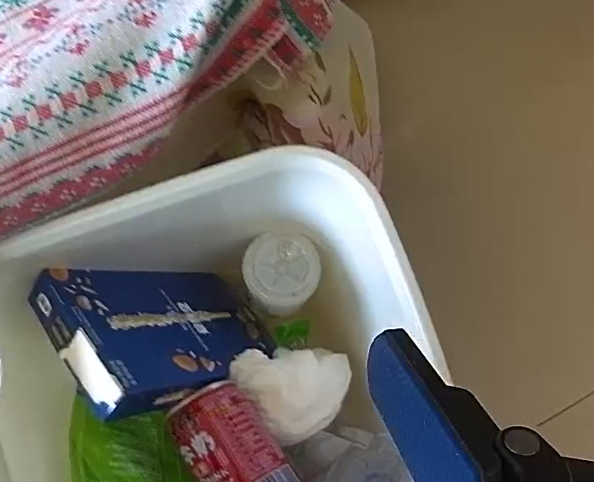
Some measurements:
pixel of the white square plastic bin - (14, 278)
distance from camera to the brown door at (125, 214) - No brown door in view.
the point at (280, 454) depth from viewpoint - 27.3 cm.
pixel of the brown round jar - No brown round jar in view.
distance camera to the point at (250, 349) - 32.1 cm.
